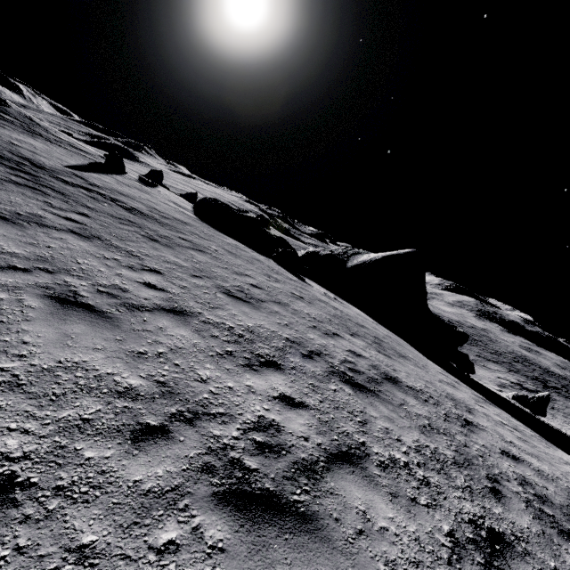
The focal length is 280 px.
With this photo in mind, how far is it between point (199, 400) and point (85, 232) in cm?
667

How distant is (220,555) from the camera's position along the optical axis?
2.38 m

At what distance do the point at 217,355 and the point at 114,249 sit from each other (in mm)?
4812

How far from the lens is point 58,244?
21.4 ft

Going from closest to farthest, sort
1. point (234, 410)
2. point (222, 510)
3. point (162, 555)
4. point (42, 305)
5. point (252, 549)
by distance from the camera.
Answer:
point (162, 555)
point (252, 549)
point (222, 510)
point (234, 410)
point (42, 305)

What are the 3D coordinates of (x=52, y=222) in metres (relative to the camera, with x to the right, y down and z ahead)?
(-6.21, -1.67, 7.60)

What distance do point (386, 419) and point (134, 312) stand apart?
5.30 m

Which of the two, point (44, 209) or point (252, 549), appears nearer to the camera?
point (252, 549)

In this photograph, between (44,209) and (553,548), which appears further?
(44,209)

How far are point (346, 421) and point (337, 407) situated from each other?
34cm

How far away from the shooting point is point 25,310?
409 centimetres

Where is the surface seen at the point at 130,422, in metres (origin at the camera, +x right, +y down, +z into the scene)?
(-1.71, 1.52, 3.15)

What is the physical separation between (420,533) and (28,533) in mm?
3955

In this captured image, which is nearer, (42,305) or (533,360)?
(42,305)

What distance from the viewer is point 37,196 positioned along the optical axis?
356 inches

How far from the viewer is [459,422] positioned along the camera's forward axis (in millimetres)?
7172

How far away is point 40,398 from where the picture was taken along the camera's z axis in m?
2.97

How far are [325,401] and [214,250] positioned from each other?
893 centimetres

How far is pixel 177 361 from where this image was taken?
14.7 feet

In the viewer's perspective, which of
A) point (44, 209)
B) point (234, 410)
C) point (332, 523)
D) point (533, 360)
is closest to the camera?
point (332, 523)

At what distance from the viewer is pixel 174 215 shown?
16.1 meters

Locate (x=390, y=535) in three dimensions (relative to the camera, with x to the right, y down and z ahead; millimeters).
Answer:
(1201, 2852, 3242)

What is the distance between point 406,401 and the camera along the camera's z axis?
22.9 ft
